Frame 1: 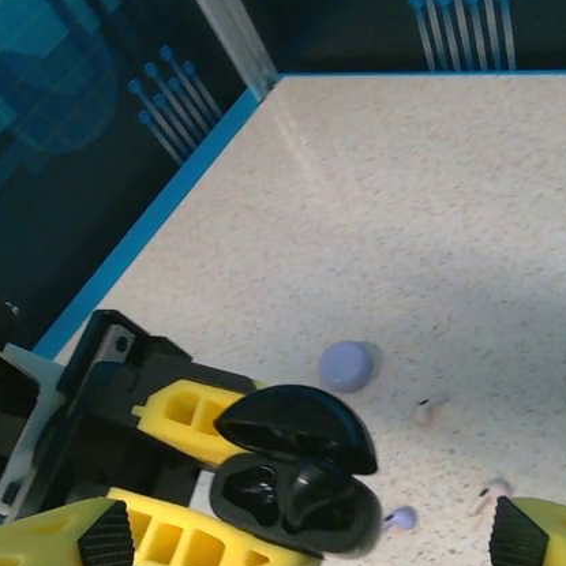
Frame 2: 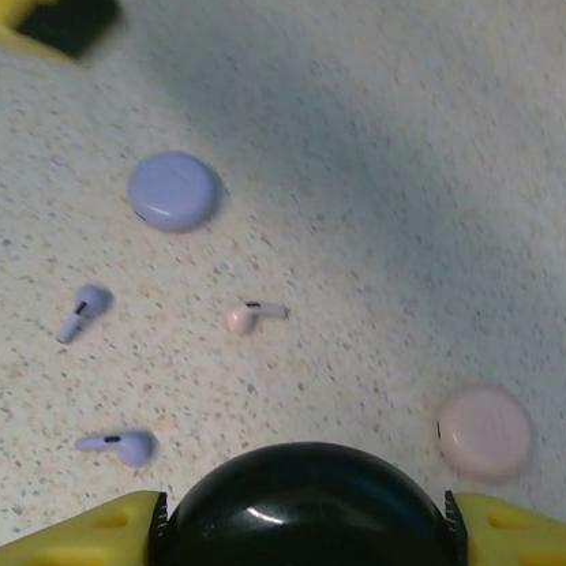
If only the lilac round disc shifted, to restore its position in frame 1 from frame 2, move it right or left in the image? right
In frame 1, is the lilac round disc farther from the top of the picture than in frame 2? yes
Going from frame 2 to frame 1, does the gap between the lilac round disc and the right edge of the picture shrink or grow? shrink
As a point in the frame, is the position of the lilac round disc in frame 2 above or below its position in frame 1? above
